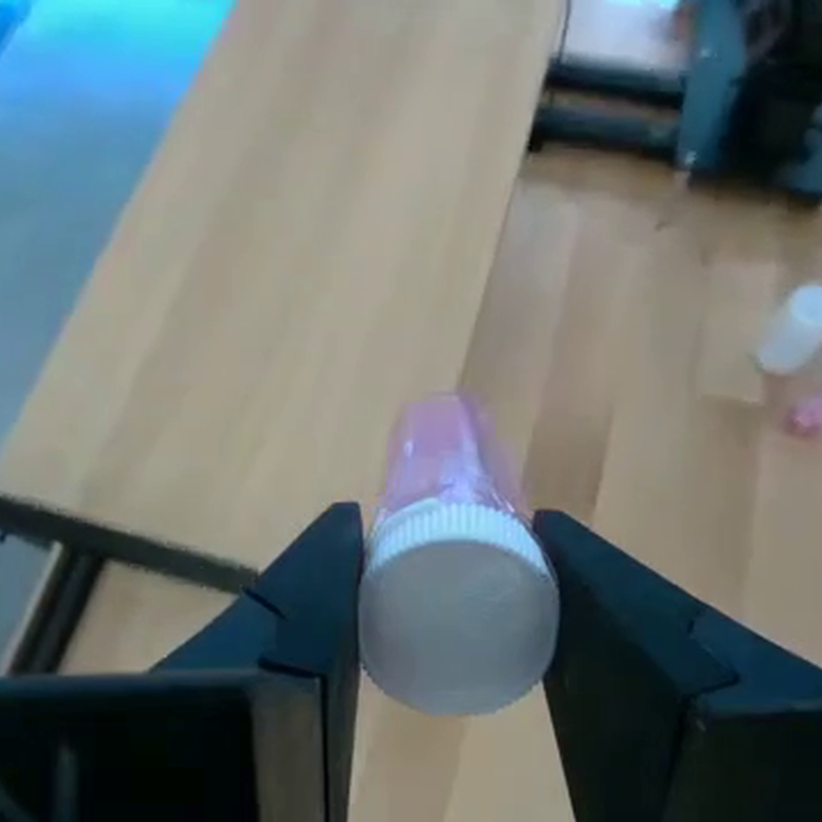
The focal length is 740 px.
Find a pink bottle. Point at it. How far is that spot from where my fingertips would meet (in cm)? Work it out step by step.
Where the fingertips would meet: pixel (460, 546), depth ≈ 11.0 cm
Pink bottle: pixel (444, 537), depth ≈ 8.6 cm
Ahead = object depth - fingertip depth = 8.6 - 11.0 = -2.4 cm
Right of the fingertips ≈ -0.4 cm
Down from the fingertips ≈ -0.5 cm
Total distance = sqrt(ahead^2 + right^2 + down^2) = sqrt((-2.4)^2 + (-0.4)^2 + (-0.5)^2) = 2.5 cm
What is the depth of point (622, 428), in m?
0.480
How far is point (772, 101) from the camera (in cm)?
49.5
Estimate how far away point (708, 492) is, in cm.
45.9
